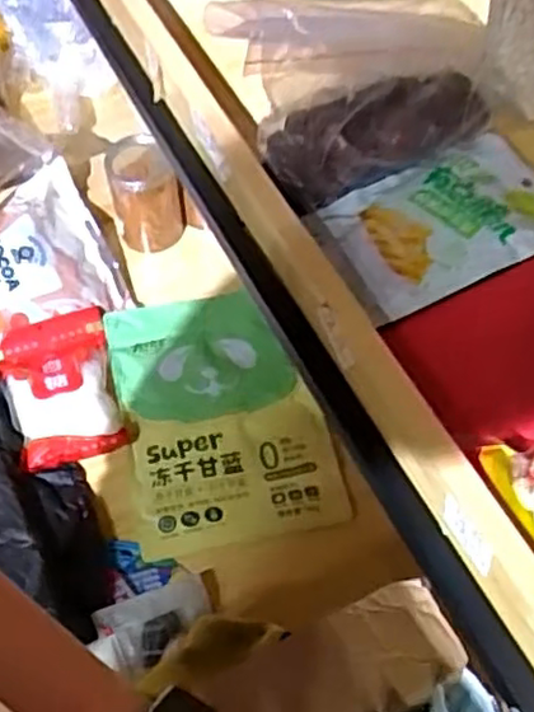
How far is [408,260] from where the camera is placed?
543mm

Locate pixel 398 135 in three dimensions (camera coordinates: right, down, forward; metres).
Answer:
(0.082, -0.138, 0.566)

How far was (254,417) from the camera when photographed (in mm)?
932

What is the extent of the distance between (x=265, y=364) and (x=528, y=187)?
1.499ft

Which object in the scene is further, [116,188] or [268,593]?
[116,188]

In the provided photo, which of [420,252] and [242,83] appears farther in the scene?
[242,83]

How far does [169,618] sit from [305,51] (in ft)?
1.716

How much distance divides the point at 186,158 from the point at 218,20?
0.527ft

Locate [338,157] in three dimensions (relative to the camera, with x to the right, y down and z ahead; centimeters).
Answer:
(4.5, -12.6, 56.9)

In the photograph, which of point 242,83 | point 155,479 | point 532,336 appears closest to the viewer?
point 532,336

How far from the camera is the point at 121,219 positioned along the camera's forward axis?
1.074 metres

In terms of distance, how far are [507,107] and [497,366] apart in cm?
21.2

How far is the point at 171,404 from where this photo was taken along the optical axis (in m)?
0.955

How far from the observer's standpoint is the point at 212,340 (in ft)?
3.301

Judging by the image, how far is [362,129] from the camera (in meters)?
0.560

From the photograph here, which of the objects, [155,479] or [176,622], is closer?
[176,622]

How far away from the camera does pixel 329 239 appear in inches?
22.58

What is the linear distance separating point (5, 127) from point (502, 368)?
31.26 inches

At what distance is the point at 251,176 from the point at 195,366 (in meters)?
0.446

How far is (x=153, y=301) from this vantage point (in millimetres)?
1062

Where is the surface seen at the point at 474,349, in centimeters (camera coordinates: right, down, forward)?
(12.1, -0.2, 50.1)

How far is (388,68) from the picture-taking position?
57.0 centimetres

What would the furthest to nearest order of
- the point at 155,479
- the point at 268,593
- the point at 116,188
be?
the point at 116,188 > the point at 155,479 > the point at 268,593
